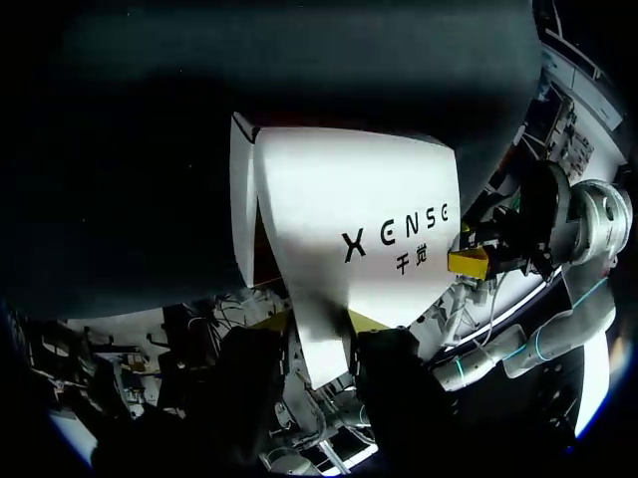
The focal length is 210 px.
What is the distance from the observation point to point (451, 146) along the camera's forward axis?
24.8 cm

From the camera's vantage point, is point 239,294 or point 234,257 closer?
point 234,257

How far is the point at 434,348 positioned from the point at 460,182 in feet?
20.246

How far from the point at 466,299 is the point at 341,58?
1574 mm

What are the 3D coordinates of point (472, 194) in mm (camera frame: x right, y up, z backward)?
(438, 113, -488)

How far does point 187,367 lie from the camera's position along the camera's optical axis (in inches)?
38.73

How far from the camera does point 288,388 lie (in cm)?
73.5

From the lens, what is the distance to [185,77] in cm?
7.3

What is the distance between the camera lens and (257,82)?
0.097 m

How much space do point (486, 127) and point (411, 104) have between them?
253mm

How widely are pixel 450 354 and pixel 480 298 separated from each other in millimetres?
4870

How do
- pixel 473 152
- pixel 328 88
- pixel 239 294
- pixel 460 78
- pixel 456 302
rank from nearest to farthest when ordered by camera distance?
1. pixel 328 88
2. pixel 460 78
3. pixel 473 152
4. pixel 239 294
5. pixel 456 302

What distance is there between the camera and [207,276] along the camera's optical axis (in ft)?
0.667

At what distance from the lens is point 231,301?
110.9 centimetres

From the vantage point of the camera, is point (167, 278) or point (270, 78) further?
point (167, 278)

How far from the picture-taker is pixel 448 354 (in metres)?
4.264

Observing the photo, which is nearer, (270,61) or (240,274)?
(270,61)

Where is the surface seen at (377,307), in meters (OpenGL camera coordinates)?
(0.045, -0.059, -0.156)

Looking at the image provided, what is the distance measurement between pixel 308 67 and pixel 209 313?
116.0cm

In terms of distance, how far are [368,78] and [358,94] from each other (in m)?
0.016

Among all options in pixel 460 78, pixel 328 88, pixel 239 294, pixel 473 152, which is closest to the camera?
pixel 328 88

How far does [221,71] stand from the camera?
0.081 m

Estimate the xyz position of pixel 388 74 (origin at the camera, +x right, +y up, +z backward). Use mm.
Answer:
(54, 129, -127)
